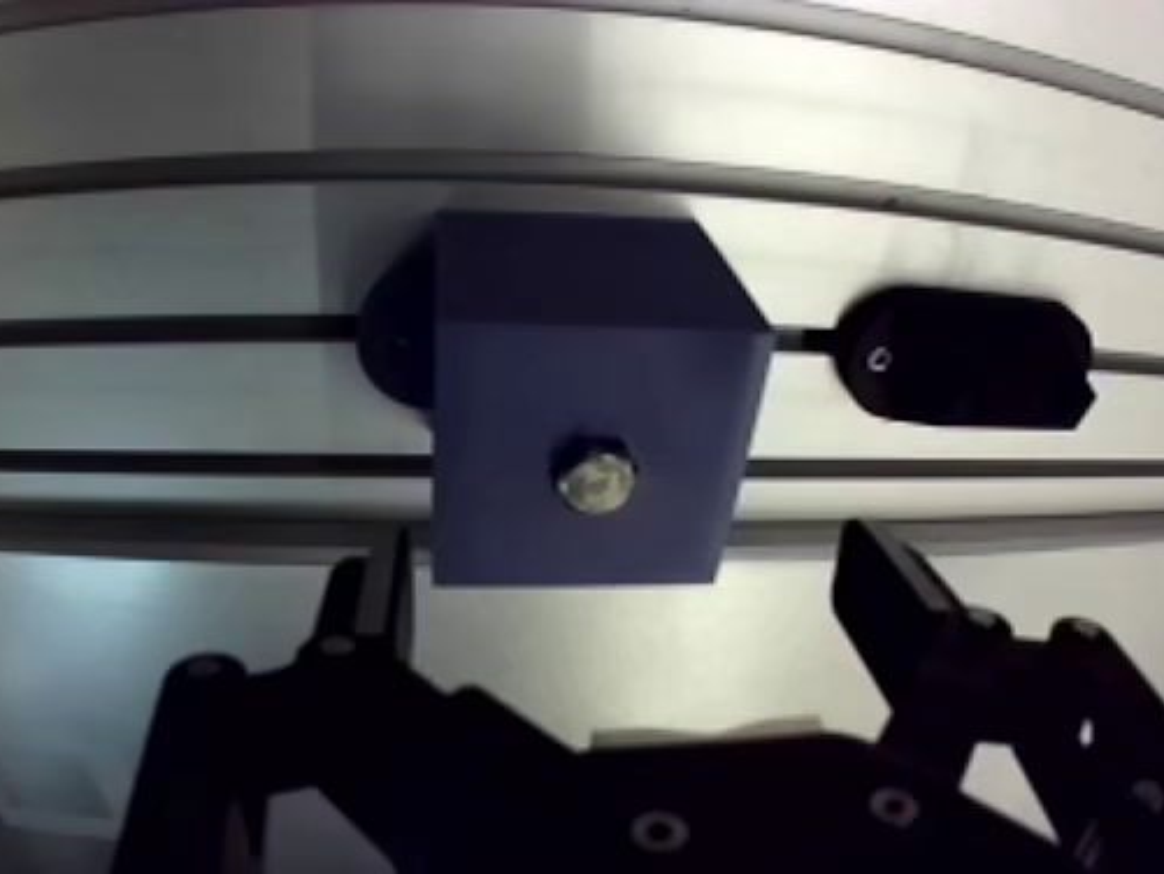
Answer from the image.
Suppose the robot's fingers can barely span the blue block near (605, 340). Would they span the small silvery bolt near (593, 473)?
Answer:
yes
Which would hide a smaller part of the camera image when carried close to the lens, the small silvery bolt near (593, 473) or the blue block near (605, 340)?
Answer:
the small silvery bolt
